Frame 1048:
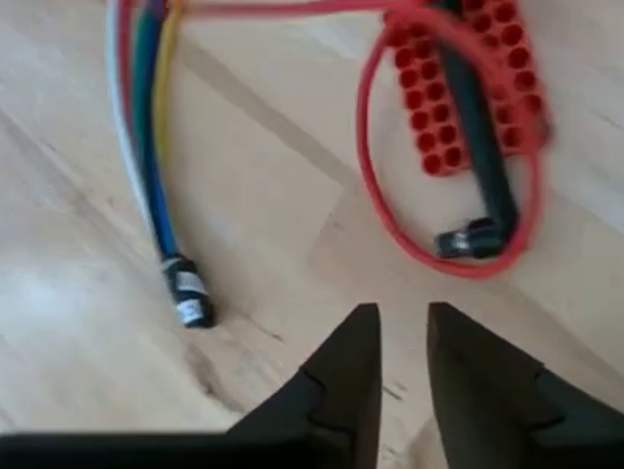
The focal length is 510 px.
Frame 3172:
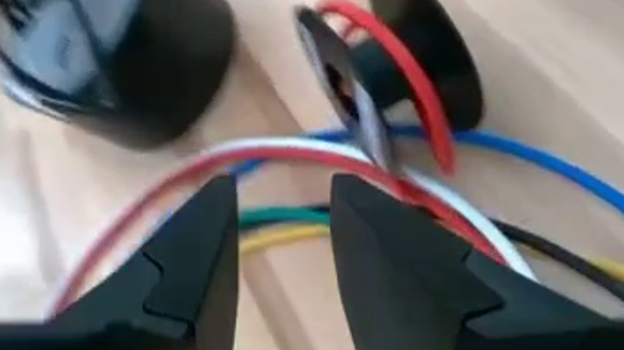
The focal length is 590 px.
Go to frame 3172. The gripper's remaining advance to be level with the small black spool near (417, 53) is 106mm.
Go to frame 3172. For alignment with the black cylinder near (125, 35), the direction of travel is left.
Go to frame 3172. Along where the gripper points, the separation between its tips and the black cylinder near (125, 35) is 150mm.
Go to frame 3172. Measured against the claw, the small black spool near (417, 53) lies right.
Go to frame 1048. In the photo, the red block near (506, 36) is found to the right of the gripper.
